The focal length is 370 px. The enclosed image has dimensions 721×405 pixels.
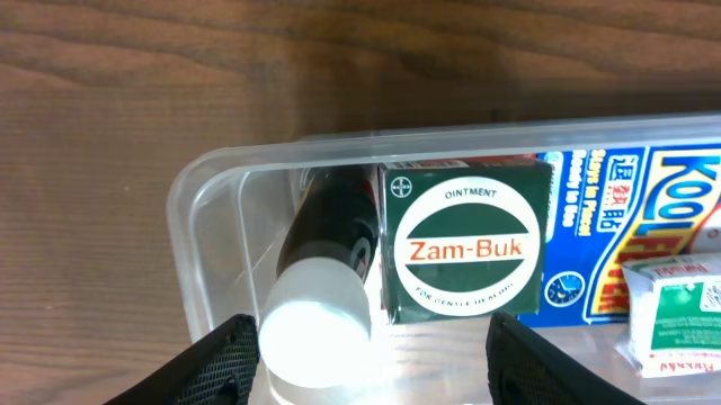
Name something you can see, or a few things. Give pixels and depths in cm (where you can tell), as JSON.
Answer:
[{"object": "blue box", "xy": [631, 225], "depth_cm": 17.5}, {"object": "white cap", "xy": [316, 331], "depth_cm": 8.7}, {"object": "dark tube", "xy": [327, 225]}, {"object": "green Zam-Buk box", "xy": [468, 239], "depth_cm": 14.0}, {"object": "white packet", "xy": [676, 321], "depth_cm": 16.3}]

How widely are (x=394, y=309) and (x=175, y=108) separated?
0.501 feet

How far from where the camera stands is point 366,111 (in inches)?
7.54

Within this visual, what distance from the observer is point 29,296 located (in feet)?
0.75

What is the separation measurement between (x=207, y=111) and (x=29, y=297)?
0.565 ft

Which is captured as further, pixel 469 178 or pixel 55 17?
pixel 55 17

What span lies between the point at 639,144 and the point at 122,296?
0.969 feet

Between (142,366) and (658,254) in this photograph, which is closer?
(658,254)

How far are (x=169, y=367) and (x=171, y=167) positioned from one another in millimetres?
162

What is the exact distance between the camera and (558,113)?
19.0 centimetres

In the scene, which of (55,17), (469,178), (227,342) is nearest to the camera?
(227,342)

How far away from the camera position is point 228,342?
0.08 metres

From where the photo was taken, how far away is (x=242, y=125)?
194mm

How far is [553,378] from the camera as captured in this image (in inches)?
2.46

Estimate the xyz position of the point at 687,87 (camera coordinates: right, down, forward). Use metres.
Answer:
(0.166, -0.060, 0.186)

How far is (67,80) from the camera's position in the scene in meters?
0.19

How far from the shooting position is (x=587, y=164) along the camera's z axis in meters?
0.17

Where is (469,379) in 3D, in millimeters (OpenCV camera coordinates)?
(71, 119, 245)
